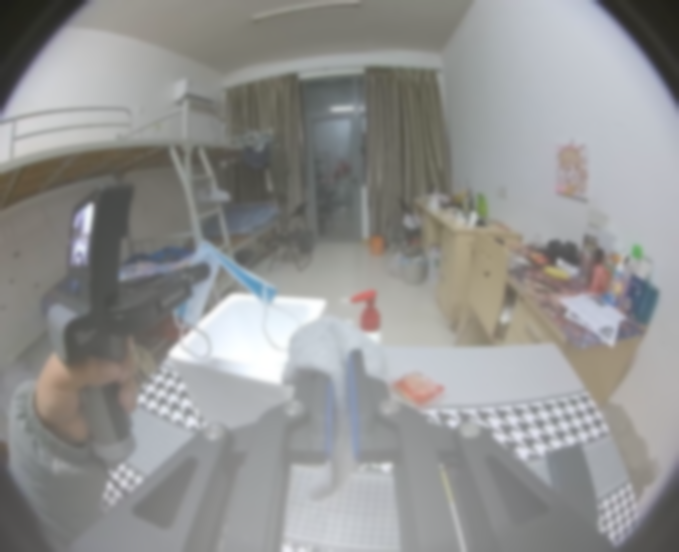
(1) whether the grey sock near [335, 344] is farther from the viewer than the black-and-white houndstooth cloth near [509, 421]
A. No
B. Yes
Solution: A
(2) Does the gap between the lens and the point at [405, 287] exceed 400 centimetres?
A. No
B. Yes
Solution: A
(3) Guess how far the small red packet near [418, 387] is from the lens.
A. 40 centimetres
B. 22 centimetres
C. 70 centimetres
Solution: A
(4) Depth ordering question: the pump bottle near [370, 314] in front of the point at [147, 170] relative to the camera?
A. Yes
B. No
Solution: A
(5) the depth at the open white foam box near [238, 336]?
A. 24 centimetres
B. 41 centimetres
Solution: B
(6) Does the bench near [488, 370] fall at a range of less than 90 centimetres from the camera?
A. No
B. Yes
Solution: B
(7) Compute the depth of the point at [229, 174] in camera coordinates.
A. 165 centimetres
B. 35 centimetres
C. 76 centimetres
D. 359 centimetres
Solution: D
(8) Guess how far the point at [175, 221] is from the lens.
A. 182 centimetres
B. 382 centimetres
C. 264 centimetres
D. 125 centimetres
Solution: C
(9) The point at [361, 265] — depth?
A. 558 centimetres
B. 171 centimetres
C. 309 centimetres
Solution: C
